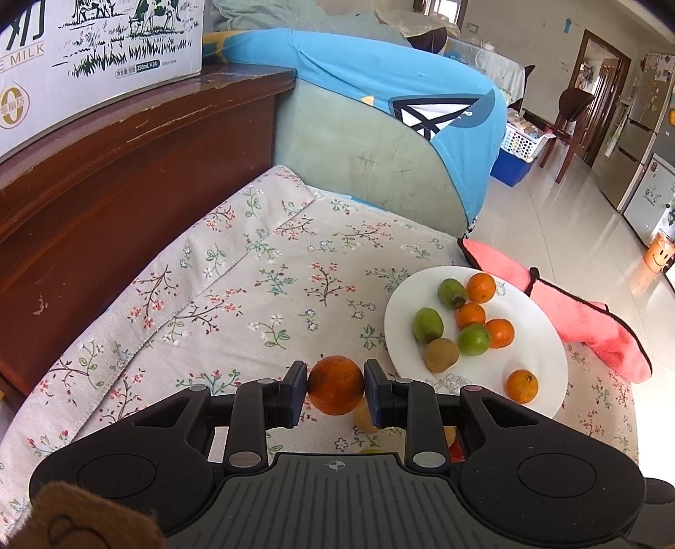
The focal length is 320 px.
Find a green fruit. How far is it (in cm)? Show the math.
Position in the image: (427, 324)
Endpoints: (419, 309), (433, 339)
Span in the image = √((433 − 419)² + (339 − 309)²) = 33 px
Real span ≈ 3.0 cm
Depth = focal length × real span / span in the image = 320 × 3.0 / 33 = 29.1 cm
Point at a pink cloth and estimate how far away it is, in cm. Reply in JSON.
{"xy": [589, 323], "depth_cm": 29.3}
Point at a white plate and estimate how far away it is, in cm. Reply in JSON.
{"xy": [535, 349], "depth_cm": 28.5}
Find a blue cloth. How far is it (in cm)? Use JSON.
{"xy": [406, 80], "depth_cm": 32.1}
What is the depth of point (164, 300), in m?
0.249
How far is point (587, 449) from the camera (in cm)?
5.1
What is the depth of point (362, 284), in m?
0.330
